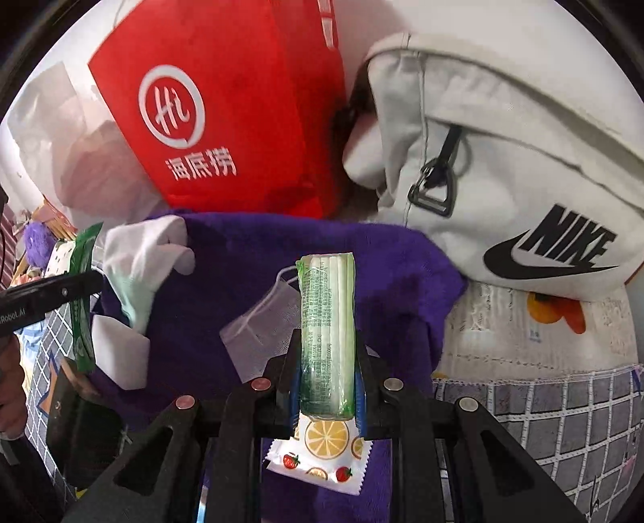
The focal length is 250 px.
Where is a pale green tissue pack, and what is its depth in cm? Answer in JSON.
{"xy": [327, 276], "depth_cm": 10.8}
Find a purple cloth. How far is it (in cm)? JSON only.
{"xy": [407, 285], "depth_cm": 16.3}
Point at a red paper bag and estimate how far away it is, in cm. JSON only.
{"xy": [224, 97], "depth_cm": 13.1}
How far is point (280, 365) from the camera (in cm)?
8.8
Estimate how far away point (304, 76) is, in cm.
13.0
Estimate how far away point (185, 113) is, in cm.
14.5
